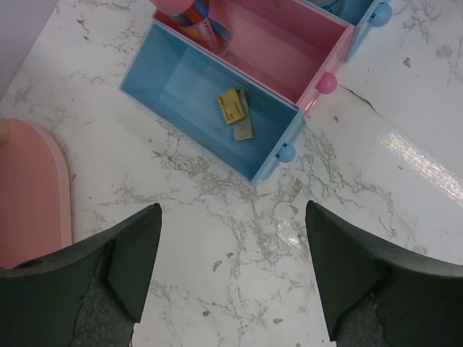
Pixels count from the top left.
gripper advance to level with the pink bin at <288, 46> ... 216 millimeters.
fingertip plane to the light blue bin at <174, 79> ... 222 millimeters.
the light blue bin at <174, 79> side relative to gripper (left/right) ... Left.
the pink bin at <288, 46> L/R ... Right.
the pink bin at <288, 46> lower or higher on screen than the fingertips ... Higher.
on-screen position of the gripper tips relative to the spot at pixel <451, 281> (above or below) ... Above.
